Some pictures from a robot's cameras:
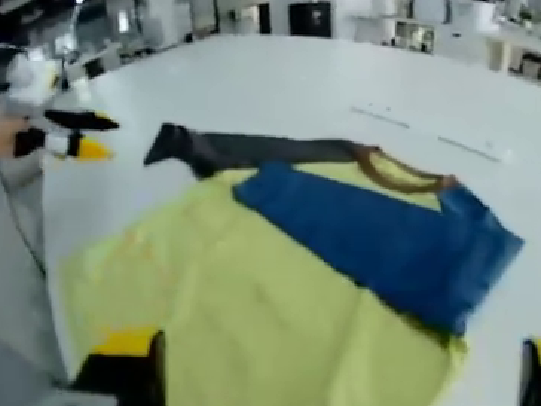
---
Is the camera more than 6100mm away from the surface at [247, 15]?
No.
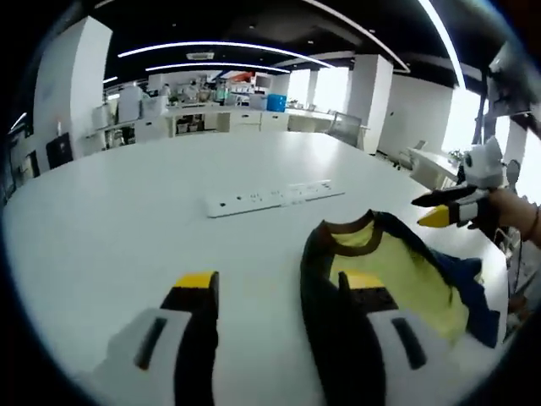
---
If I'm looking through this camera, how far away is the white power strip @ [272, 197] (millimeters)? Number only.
342
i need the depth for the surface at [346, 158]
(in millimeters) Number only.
652
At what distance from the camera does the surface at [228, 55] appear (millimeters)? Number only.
4242
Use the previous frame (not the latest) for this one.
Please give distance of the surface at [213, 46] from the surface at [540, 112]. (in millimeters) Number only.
1427
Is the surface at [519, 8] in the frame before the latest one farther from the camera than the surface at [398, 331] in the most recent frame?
Yes.
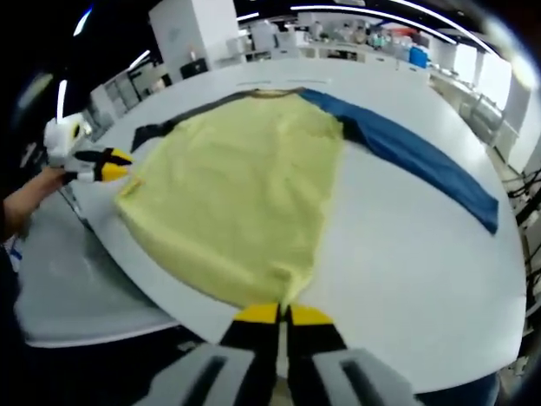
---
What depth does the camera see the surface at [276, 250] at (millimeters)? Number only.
142
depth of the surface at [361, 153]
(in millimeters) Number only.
210
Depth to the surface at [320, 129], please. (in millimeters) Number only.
245
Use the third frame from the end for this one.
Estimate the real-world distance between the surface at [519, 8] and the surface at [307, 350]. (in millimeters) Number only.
5990
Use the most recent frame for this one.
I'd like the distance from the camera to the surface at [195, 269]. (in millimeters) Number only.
144
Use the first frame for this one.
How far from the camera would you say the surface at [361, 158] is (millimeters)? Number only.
404
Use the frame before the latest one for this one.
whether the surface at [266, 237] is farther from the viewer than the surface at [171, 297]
Yes.
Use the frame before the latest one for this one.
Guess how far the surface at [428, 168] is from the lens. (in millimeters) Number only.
1655
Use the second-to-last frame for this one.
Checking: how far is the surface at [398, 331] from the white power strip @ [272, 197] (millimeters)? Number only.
307
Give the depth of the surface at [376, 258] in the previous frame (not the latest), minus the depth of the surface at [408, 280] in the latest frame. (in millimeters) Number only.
115
